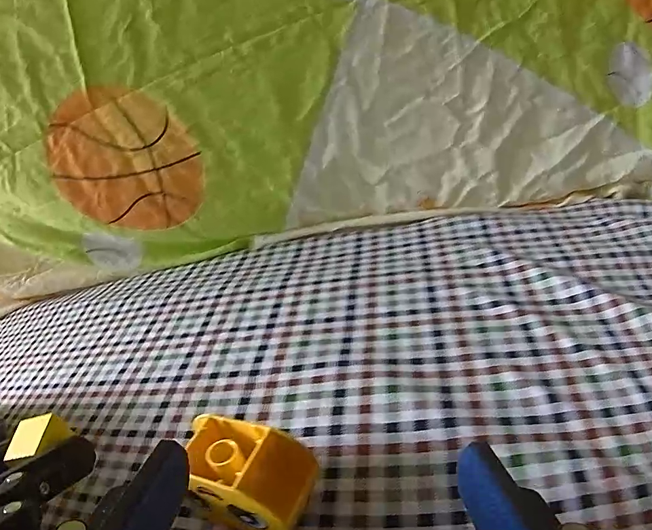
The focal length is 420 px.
From where the camera stands, is the surface at (45, 280) or the surface at (13, 99) closer?

the surface at (13, 99)

Please determine how far apart the surface at (529, 73) and the surface at (626, 355) are.

9.7 inches

Give the depth of the surface at (626, 355) relative to the camera.

7.4 inches

Checking: how far is the surface at (269, 44) from my camera right now?

11.9 inches

the surface at (211, 238) or the surface at (529, 73) nearer to camera

the surface at (529, 73)

How far is the surface at (196, 189) from me, looking through this camera?

14.2 inches

Calculate the distance from the surface at (196, 189) to the surface at (269, 44).

5.6 inches

